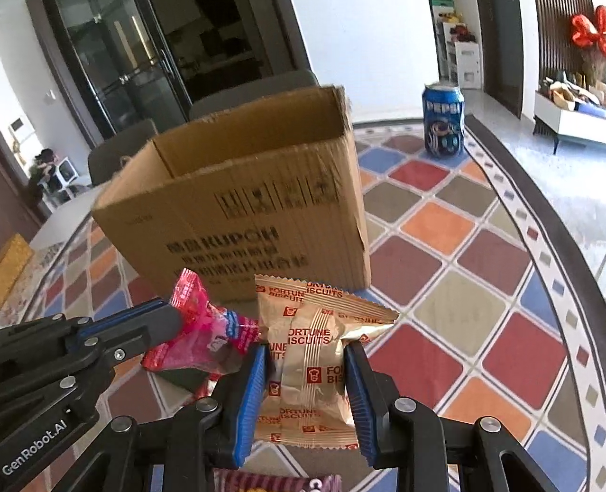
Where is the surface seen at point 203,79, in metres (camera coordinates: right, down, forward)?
(-1.172, -2.002, 2.928)

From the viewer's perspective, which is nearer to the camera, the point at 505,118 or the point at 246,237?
the point at 246,237

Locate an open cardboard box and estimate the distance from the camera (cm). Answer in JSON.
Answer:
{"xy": [249, 201], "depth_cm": 19.5}

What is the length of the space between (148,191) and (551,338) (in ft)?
1.144

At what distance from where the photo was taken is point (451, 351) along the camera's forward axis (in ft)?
0.658

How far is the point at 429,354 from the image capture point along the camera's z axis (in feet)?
0.673

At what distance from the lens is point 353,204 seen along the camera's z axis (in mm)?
193

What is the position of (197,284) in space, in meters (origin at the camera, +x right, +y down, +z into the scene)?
(-0.056, 0.020, 0.145)

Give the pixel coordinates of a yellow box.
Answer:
(4,272)

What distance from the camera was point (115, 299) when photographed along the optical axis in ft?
1.159

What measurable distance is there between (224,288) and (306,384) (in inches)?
7.37

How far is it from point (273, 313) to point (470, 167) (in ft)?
1.239

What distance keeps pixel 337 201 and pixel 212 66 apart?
141.48 inches

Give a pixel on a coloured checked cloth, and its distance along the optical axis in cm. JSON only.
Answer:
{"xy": [467, 277], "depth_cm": 24.5}

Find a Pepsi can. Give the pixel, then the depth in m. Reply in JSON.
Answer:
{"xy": [443, 118], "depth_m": 0.348}

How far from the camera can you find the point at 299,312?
0.125m

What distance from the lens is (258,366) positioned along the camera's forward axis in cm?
9.7

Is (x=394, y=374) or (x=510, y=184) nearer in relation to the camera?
(x=394, y=374)

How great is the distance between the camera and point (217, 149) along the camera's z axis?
321mm

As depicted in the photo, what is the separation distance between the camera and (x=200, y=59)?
2.927 meters

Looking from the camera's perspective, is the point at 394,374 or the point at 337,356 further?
the point at 394,374
